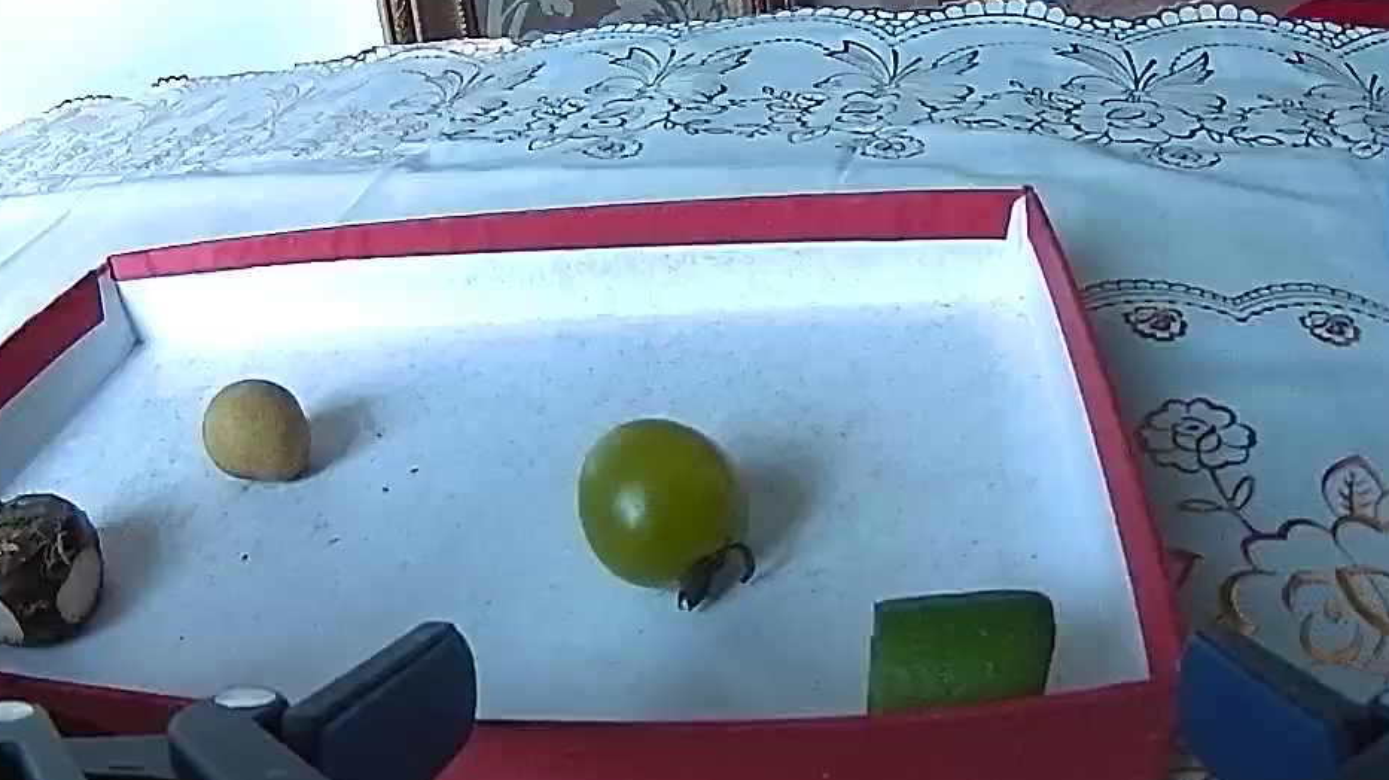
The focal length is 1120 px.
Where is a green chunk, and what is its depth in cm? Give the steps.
Position in the image: (978, 646)
Opposite edges: (870, 657), (1052, 641)
Size in pixels = sqrt((1052 - 870)**2 + (657 - 641)**2) = 183 px
Real size ~ 2.9 cm
Depth = focal length * real size / size in pixels = 1120 * 2.9 / 183 = 17.7 cm
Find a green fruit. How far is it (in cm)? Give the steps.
Position in the image: (655, 486)
Opposite edges: (646, 419), (672, 585)
Size in pixels = sqrt((672 - 646)**2 + (585 - 419)**2) = 168 px
Real size ~ 3.3 cm
Depth = focal length * real size / size in pixels = 1120 * 3.3 / 168 = 22.0 cm
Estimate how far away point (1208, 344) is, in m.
0.30
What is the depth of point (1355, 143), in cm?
43.4
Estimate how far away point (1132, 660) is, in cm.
19.7
